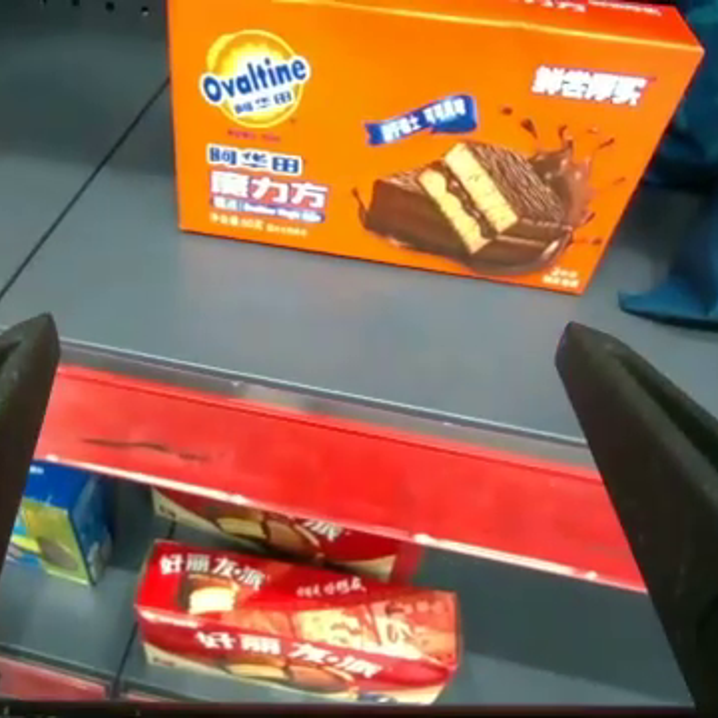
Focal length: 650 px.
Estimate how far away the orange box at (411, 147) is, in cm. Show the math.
Physical size: about 17.9 cm
Endpoints: (174, 147), (655, 147)
Apparent size = 655 - 174 = 481 px
Depth = focal length * physical size / apparent size = 650 * 17.9 / 481 = 24.2 cm
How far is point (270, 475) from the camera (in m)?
0.25
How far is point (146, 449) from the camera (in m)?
0.25
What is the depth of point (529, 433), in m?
0.23
